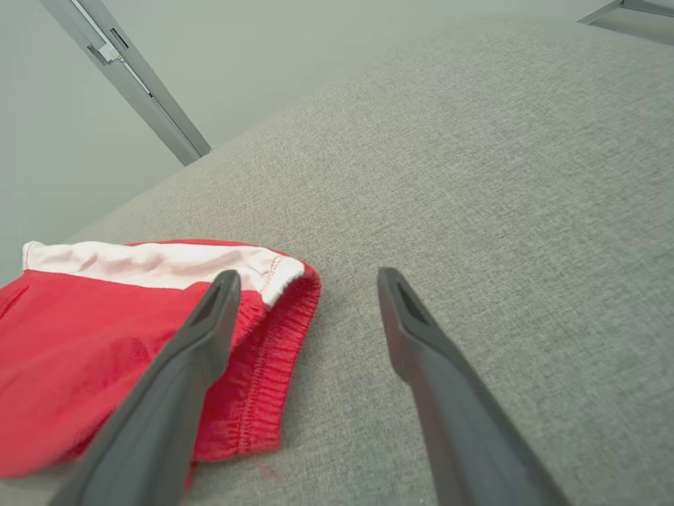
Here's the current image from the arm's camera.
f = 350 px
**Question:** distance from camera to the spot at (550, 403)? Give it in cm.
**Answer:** Roughly 12 cm from the viewpoint.

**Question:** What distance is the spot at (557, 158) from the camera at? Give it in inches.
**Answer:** Estimated at 7 in.

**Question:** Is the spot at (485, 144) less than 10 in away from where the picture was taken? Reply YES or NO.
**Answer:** YES

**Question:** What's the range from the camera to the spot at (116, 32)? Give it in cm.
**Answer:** That's 51 cm.

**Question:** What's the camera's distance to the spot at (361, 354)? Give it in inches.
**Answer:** I'd say 6 in.

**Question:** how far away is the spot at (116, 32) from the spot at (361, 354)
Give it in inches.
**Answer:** Straight line: 26 in.

